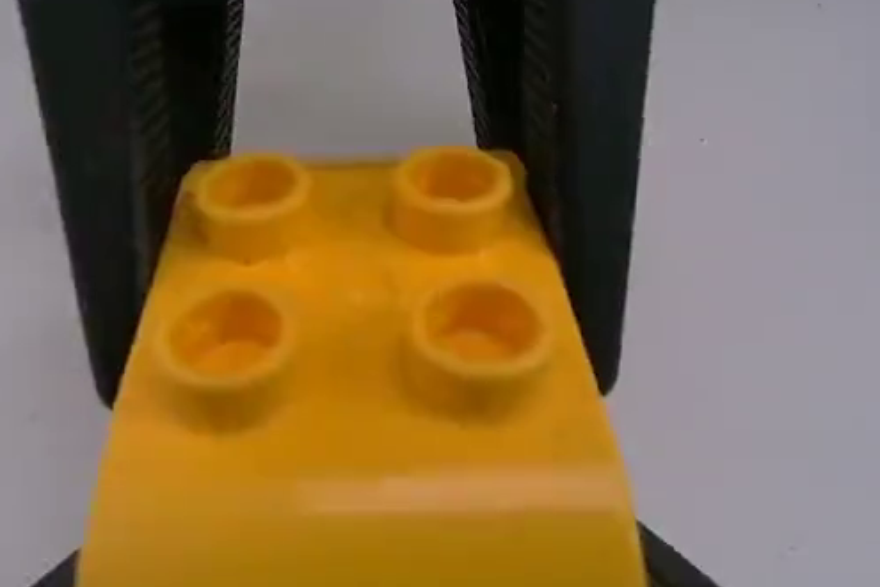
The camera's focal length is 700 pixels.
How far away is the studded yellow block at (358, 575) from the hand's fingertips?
The separation between the fingertips and the studded yellow block at (358, 575) measures 5.2 cm.
